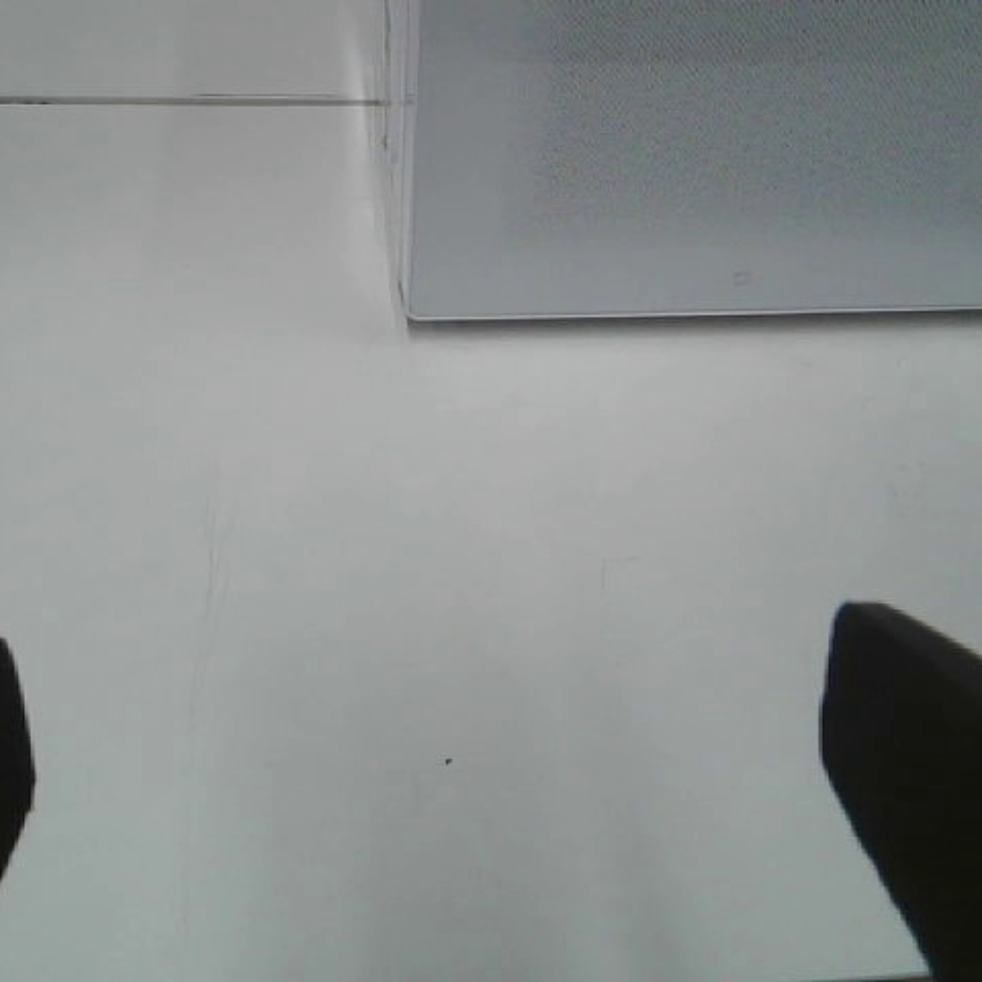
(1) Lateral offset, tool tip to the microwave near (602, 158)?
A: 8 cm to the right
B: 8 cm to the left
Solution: A
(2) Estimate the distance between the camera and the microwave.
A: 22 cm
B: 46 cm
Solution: B
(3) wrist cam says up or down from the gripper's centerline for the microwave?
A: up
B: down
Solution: A
